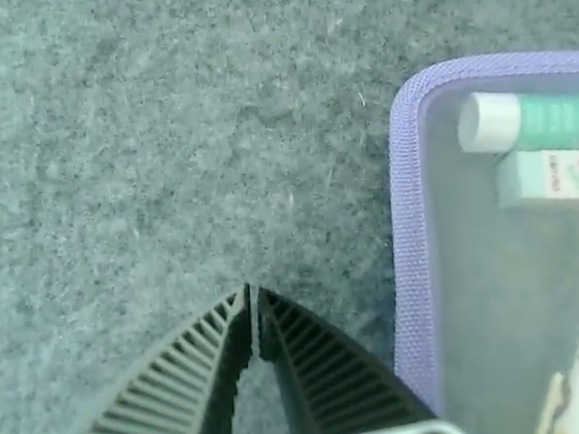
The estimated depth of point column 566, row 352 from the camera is 15.1 cm.
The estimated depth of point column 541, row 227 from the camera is 15.7 cm.
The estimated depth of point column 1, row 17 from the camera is 16.1 cm.
